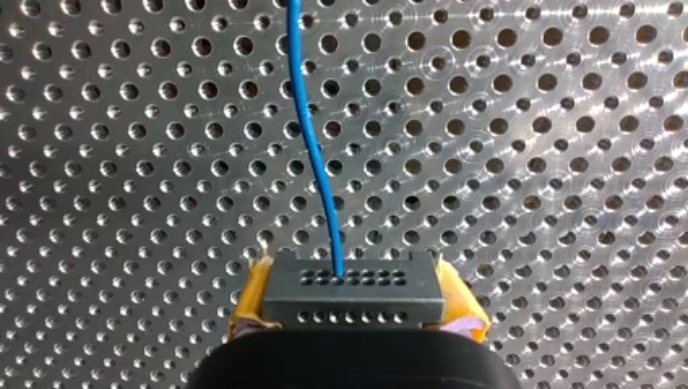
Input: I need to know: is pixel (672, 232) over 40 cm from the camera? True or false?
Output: false
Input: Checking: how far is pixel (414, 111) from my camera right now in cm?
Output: roughly 23.6 cm
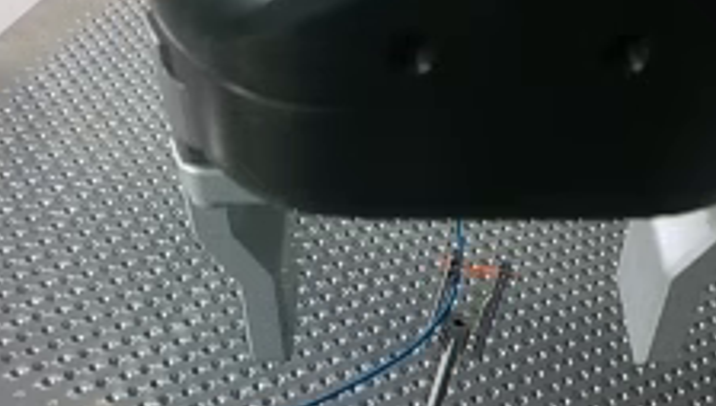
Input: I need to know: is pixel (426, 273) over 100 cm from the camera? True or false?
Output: false
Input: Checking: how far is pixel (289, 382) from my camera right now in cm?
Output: roughly 62.1 cm
